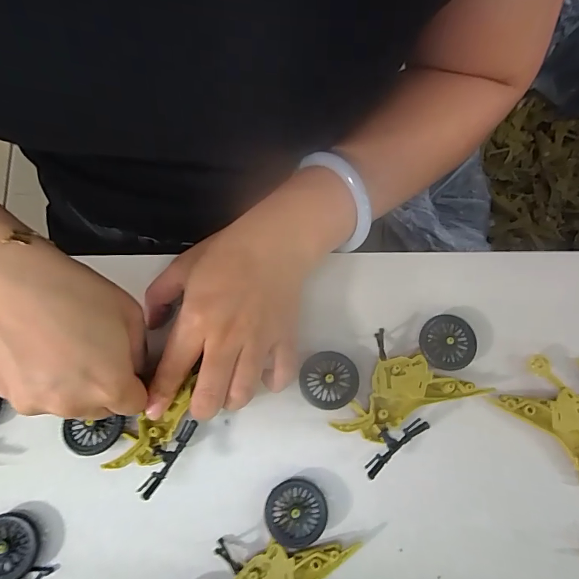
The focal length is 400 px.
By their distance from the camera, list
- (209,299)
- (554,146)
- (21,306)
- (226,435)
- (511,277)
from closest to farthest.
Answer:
(21,306) < (209,299) < (226,435) < (511,277) < (554,146)

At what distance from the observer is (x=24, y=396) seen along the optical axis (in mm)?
200

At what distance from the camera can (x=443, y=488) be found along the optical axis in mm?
230

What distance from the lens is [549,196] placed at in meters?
0.666

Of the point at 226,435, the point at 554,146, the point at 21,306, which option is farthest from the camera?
the point at 554,146

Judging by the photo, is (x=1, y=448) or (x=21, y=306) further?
(x=1, y=448)

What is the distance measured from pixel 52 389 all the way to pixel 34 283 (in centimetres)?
5.1

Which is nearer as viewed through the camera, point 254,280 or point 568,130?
point 254,280

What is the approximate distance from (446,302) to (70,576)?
0.295 metres

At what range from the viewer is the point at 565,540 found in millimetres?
217

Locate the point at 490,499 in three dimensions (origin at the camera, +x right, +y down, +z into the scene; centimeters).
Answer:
(12.8, 13.3, 22.8)

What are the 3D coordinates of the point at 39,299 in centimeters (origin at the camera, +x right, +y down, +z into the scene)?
(-11.4, 0.6, 19.6)

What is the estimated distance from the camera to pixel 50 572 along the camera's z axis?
23.0cm

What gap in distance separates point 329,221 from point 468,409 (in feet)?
0.498

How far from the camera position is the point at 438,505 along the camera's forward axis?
22.7cm

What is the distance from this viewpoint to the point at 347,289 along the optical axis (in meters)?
0.279

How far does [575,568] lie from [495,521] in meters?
0.054

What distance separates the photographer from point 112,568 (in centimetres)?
23.0

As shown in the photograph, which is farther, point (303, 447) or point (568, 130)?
point (568, 130)

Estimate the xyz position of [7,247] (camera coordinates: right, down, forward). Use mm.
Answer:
(-124, -17, 195)

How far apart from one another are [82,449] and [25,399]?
0.062m

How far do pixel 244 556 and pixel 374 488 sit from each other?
8.9cm

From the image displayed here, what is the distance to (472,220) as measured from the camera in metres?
0.411
